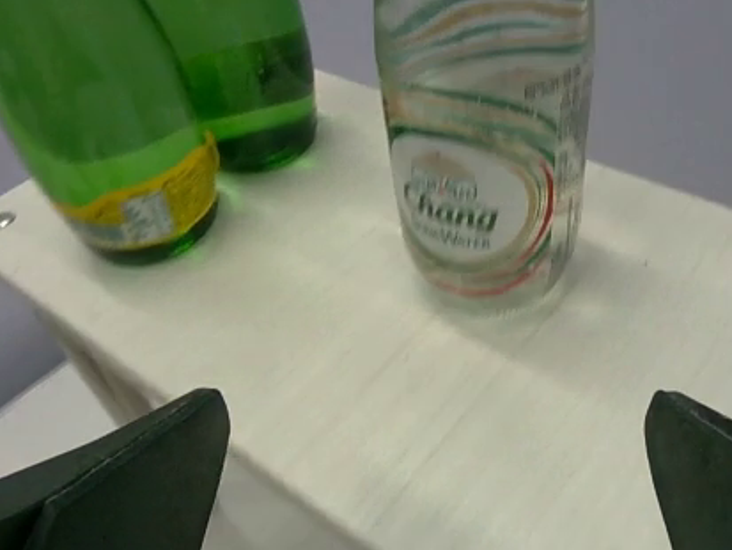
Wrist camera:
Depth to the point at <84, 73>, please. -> About 24.7 cm
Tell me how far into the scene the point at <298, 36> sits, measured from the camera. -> About 31.3 cm
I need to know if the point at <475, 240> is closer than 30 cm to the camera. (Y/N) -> Y
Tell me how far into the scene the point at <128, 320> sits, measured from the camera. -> About 28.1 cm
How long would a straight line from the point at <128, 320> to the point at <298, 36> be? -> About 14.1 cm
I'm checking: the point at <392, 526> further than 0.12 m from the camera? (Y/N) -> Y
